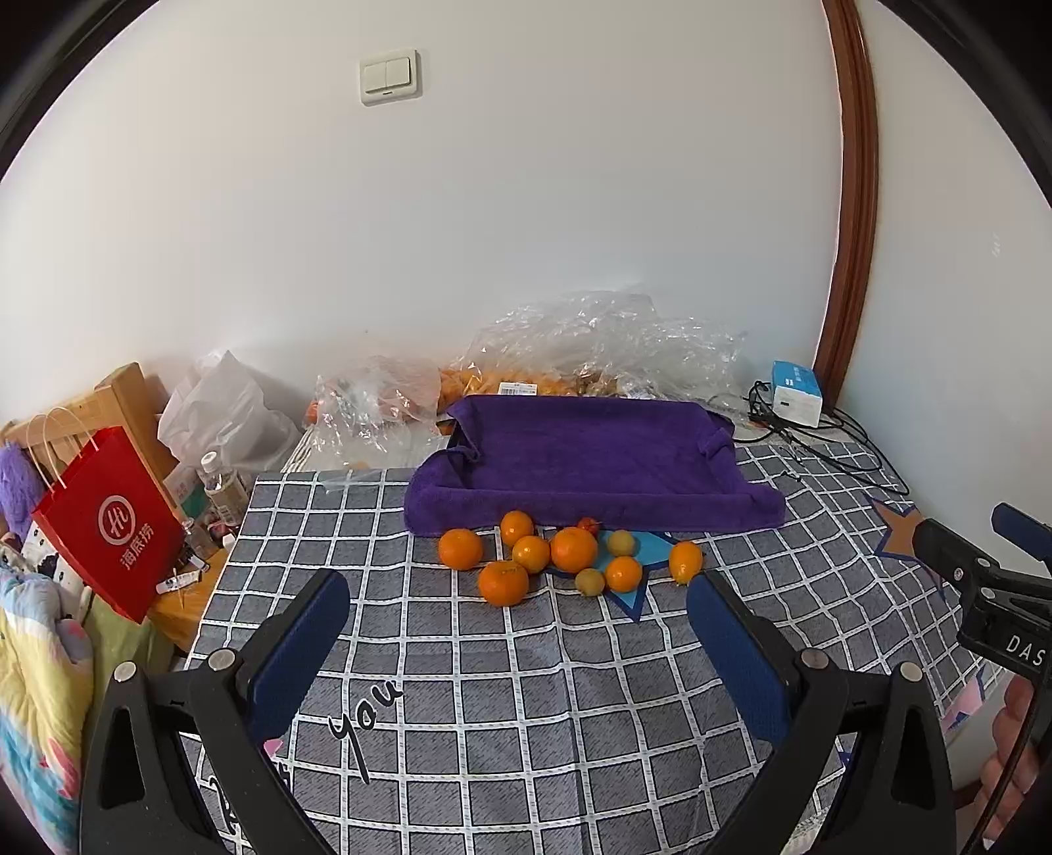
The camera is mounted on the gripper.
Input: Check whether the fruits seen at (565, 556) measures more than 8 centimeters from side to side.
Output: No
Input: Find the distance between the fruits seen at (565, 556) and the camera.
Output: 33.4 centimeters from the camera.
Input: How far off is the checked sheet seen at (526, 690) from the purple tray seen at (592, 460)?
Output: Approximately 28.9 centimeters.
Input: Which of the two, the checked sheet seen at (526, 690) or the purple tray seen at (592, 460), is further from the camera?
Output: The farther one is the purple tray.
